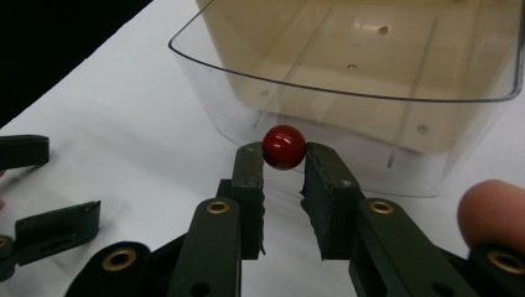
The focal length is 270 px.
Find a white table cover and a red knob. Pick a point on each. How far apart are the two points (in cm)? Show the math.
White table cover: at (124, 124), depth: about 22.0 cm
Red knob: at (284, 146), depth: about 9.7 cm
Gap in the image plane: about 12.2 cm
Depth gap = 22.0 - 9.7 = 12.3 cm
Straight-line distance = sqrt(gap in the image plane^2 + depth gap^2) = sqrt(12.2^2 + 12.3^2) = 17.3 cm
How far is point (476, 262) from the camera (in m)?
0.058
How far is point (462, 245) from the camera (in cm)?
11.5
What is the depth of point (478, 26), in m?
0.187
